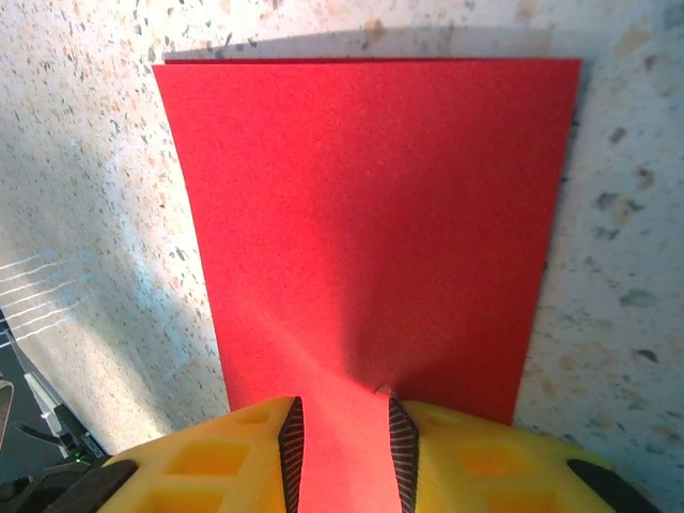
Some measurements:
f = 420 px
please estimate depth for the point at <223, 328>
[centimetres] Round it. Reply in plain English. -> I'd estimate 13 cm.
please estimate depth for the point at <223, 286>
[centimetres] Round it. Reply in plain English. -> I'd estimate 12 cm.
please estimate depth for the point at <494, 483>
[centimetres] Round it. Reply in plain English. -> I'd estimate 6 cm.
please estimate depth for the point at <125, 135>
[centimetres] Round it. Reply in plain English. -> I'd estimate 13 cm.
please estimate depth for the point at <401, 315>
[centimetres] Round it. Reply in plain English. -> I'd estimate 8 cm.
